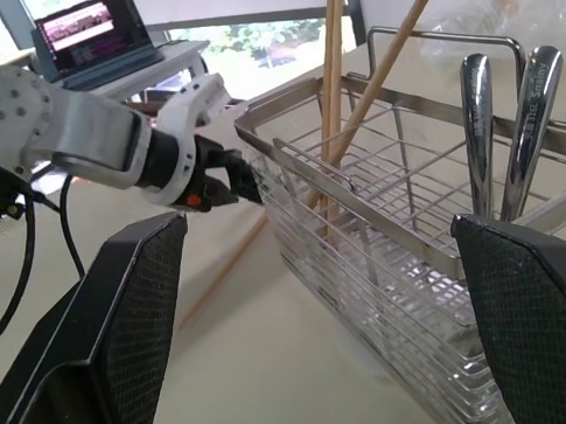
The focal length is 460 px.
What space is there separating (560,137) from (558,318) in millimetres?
148

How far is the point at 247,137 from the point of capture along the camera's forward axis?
29.1cm

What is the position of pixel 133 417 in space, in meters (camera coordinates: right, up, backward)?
(-0.022, -0.030, -0.066)

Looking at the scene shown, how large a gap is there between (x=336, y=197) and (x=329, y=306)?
13.6 cm

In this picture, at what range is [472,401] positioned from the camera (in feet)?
0.708

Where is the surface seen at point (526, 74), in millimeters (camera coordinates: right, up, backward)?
(96, 54, -186)

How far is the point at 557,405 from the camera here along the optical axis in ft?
0.227

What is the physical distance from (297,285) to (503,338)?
290 mm

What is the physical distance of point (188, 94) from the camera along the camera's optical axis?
384mm

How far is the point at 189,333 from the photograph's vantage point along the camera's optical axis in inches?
13.97

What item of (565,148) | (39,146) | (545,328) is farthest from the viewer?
(39,146)

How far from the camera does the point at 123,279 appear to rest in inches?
2.63

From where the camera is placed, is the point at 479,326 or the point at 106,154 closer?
the point at 479,326

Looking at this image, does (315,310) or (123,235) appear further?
(315,310)

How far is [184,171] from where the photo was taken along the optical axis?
13.81 inches

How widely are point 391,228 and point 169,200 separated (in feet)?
0.688

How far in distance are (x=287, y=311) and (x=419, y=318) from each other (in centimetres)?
13.9

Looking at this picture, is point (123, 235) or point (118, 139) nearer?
point (123, 235)

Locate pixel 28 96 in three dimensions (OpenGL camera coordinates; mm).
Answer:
(-160, 73, -277)

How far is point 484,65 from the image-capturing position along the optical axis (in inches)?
6.95

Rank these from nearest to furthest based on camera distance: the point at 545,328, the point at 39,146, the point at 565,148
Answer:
the point at 545,328 < the point at 565,148 < the point at 39,146

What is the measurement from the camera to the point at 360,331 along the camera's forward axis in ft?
1.016

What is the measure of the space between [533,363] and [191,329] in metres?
0.311
